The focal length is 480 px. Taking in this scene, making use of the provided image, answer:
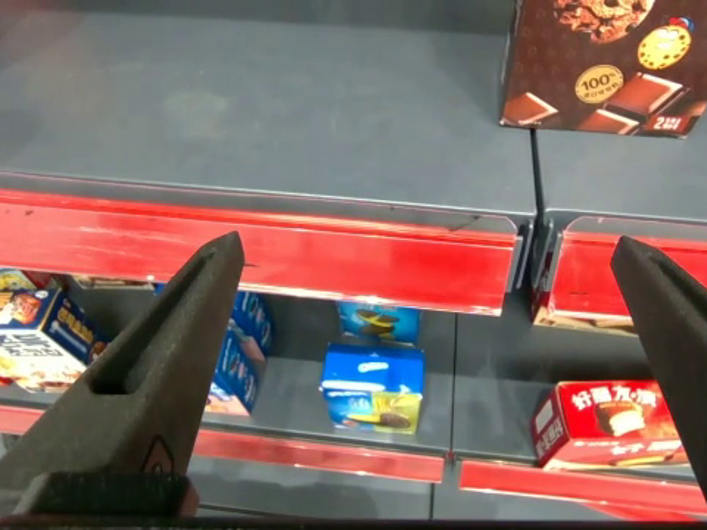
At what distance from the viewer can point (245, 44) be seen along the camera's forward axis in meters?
0.28

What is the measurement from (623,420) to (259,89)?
0.41 meters

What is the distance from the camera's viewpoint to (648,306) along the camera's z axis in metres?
0.10

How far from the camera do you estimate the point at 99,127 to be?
24.9 centimetres

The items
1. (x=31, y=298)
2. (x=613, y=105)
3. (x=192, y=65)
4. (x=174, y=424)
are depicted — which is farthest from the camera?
(x=31, y=298)

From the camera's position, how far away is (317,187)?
21.4 cm

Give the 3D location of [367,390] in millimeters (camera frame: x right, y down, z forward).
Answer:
(13, 115, 440)

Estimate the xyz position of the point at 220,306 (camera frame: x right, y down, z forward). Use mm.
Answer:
(-29, 9, 109)

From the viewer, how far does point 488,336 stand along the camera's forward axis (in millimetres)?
590

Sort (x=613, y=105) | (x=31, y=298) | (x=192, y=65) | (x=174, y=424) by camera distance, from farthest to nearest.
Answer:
1. (x=31, y=298)
2. (x=192, y=65)
3. (x=613, y=105)
4. (x=174, y=424)

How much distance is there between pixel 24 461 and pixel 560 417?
0.46 meters

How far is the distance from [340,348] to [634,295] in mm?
371

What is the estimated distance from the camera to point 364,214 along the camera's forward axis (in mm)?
205

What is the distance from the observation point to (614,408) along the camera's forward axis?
42.6cm

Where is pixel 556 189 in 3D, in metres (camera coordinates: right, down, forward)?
(0.087, -0.032, 0.201)

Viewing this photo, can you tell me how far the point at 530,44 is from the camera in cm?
19.1

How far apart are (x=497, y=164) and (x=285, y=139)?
0.327ft

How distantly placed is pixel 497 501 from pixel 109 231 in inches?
21.14

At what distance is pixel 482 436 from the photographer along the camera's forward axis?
20.78 inches

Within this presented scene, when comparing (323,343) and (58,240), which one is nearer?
(58,240)

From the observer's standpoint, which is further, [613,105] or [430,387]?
[430,387]

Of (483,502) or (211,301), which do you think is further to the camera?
(483,502)

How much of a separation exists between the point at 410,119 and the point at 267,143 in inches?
2.72
